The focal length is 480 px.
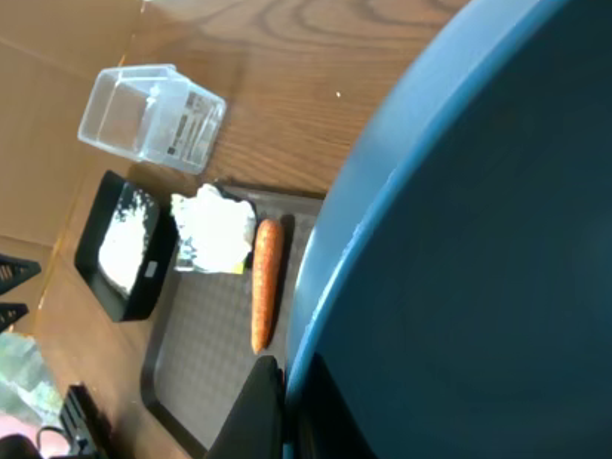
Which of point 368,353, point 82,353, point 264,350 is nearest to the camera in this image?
point 368,353

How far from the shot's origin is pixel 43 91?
0.969 metres

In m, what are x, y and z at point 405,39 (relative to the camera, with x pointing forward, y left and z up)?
(0.461, -0.094, 0.182)

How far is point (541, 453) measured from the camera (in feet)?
0.514

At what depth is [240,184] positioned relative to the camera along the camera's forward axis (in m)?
0.601

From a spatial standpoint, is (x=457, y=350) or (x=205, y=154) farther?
(x=205, y=154)

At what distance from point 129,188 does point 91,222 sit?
102mm

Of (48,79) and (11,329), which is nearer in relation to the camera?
(48,79)

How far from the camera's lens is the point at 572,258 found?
142 mm

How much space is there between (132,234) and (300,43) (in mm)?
417

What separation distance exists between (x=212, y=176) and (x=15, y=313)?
12.51 inches

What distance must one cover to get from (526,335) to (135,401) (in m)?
0.625

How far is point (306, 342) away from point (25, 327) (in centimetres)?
122.9

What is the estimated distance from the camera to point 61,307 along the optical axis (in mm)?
969

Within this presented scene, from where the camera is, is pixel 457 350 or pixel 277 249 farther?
pixel 277 249

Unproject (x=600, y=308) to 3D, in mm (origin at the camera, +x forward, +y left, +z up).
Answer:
(152, -89, -24)

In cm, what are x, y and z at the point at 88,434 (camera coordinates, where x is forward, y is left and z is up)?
(68.2, 31.7, -29.8)

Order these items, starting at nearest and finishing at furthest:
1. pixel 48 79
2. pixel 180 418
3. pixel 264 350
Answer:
pixel 264 350 → pixel 180 418 → pixel 48 79

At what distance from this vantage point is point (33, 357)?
45.06 inches

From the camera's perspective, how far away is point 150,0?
1.036 meters

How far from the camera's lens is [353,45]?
20.16 inches

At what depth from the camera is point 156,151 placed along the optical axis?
61.3 centimetres

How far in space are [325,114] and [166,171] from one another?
0.347m
